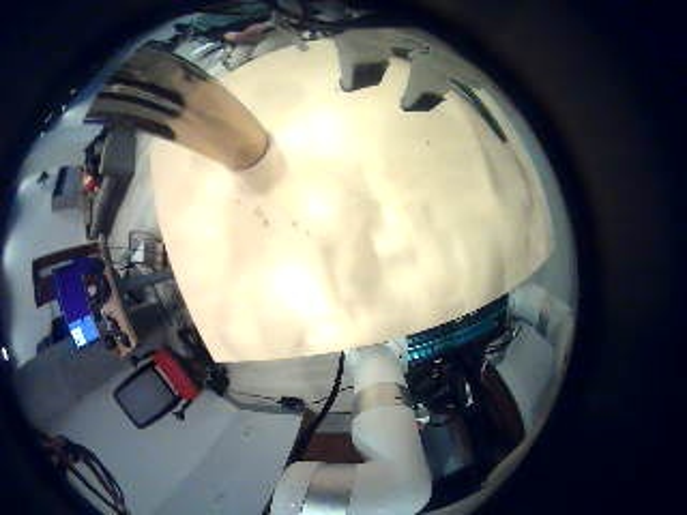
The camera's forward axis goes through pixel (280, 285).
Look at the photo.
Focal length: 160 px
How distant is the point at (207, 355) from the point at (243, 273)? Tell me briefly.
Around 1593 mm, point to point.
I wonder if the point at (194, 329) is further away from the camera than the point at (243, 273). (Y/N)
Y
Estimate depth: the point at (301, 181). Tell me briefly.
About 238 mm from the camera.
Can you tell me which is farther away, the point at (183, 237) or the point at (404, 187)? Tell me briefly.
The point at (183, 237).
